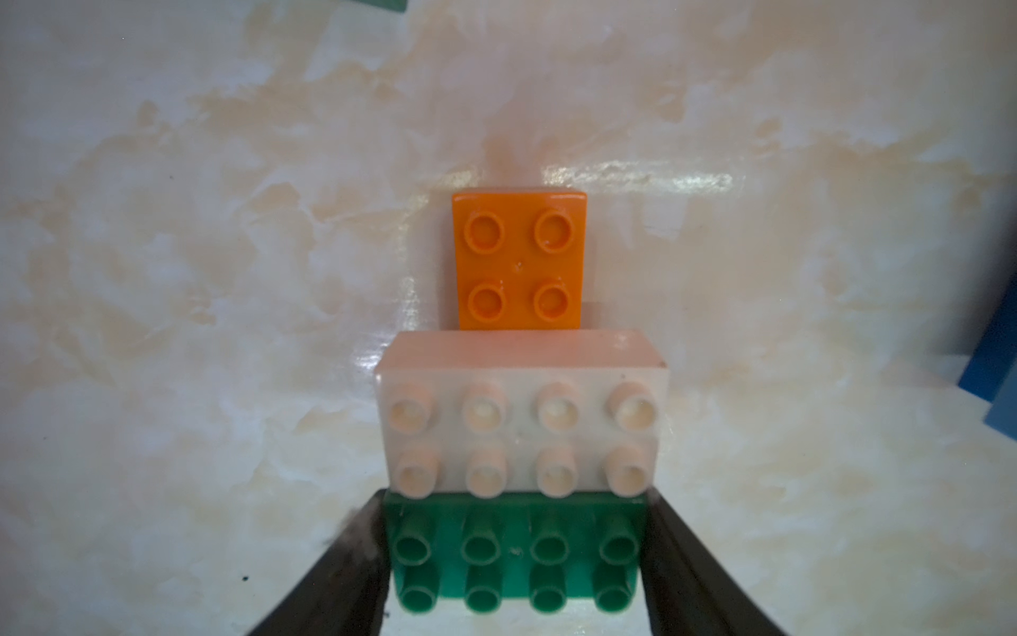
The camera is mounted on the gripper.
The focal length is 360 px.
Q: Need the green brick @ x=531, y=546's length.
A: Approximately 2.0 inches
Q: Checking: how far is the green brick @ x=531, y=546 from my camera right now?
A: Approximately 3.0 inches
